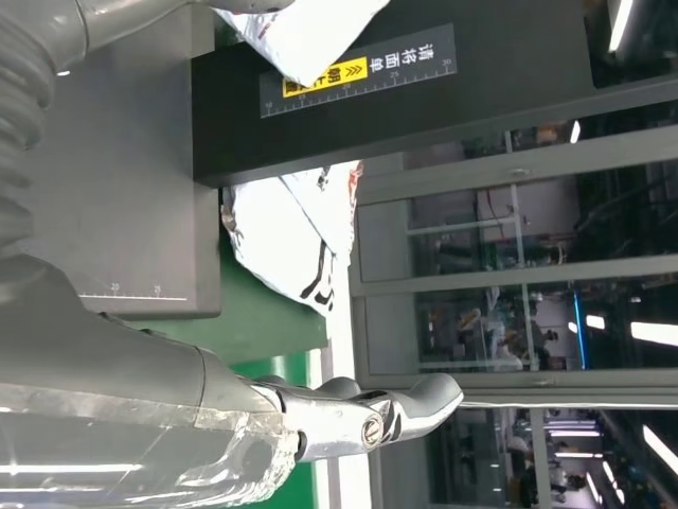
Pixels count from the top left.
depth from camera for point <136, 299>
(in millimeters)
The camera is 420mm from point <136, 299>.

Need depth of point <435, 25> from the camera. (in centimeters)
42.3cm.

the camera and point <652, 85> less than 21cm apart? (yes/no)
No.

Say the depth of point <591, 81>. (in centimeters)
I'd say 36.7cm.

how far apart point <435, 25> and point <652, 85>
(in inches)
roughly 7.4in

